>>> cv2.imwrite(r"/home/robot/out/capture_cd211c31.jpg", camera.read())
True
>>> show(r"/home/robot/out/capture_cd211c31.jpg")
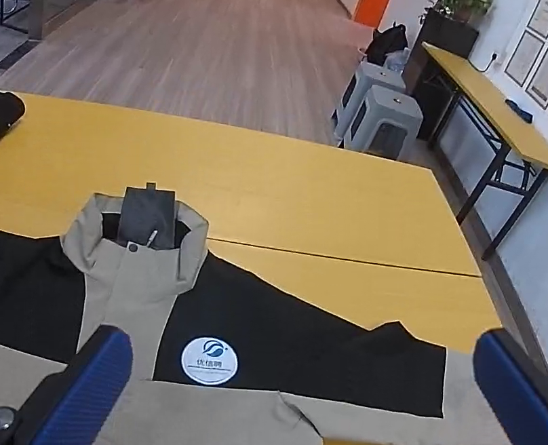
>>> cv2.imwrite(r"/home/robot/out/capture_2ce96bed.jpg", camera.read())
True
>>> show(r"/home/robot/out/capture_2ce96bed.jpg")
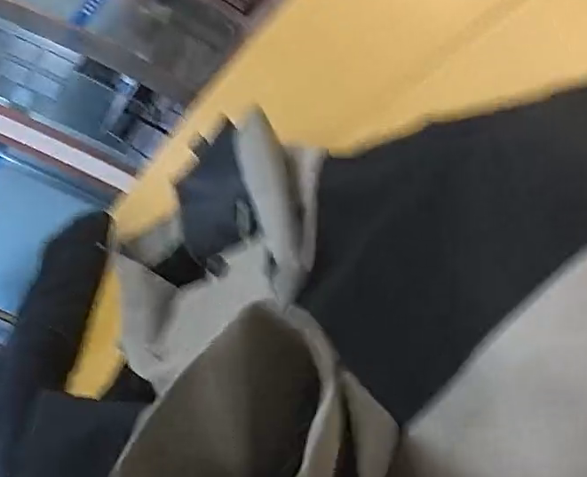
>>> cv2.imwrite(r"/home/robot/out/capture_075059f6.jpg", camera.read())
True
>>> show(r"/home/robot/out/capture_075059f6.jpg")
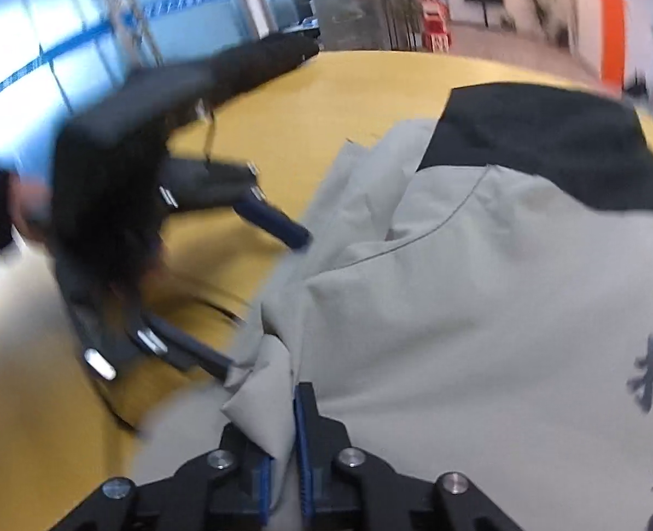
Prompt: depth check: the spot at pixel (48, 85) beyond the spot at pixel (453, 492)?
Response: Yes.

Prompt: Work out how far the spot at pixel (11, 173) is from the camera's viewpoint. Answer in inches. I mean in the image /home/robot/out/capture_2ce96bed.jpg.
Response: 83.8 in.

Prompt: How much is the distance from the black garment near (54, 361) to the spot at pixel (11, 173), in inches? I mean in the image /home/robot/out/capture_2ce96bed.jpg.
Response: Roughly 69.5 in in a straight line.

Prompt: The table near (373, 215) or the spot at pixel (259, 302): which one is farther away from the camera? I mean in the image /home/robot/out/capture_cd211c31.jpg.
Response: I think the table near (373, 215).

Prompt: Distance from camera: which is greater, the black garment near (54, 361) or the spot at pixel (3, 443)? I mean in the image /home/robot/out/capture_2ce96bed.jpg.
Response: Farther: the black garment near (54, 361)

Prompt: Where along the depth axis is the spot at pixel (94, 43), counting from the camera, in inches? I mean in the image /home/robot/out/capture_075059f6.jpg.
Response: 43.4 in, roughly.

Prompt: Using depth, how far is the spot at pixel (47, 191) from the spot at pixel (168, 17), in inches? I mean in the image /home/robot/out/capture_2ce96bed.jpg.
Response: 75.3 in

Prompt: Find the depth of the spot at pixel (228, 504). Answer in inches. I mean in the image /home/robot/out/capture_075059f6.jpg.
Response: Its depth is about 2.4 in.

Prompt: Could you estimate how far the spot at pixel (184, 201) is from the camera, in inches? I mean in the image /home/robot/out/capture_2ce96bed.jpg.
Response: I'd say 17.0 in.

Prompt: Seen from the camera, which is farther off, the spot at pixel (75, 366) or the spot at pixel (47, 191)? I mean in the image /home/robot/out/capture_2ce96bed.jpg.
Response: The spot at pixel (47, 191).

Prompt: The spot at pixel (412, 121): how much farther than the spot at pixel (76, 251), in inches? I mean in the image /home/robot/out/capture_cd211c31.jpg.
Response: The spot at pixel (412, 121) is farther by 55.7 in.

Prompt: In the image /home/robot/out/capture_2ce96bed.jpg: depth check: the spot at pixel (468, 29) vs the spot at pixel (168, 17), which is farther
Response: The spot at pixel (168, 17) is farther.

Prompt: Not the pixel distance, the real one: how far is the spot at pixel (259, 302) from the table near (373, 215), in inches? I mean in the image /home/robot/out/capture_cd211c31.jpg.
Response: Somewhere around 15.2 in.

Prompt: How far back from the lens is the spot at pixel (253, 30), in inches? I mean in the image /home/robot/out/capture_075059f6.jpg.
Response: Approximately 75.3 in.

